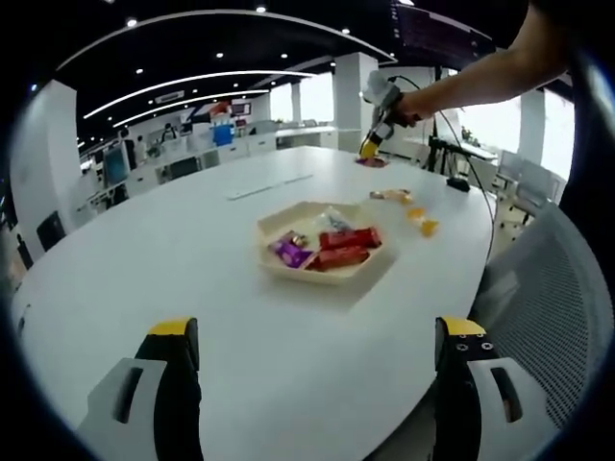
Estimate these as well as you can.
the point at (253, 331) z-depth: 20 cm.
nearer to lens (the point at (273, 240) / the point at (365, 394)): The point at (365, 394).
the point at (428, 377) depth (from camera): 14 cm.
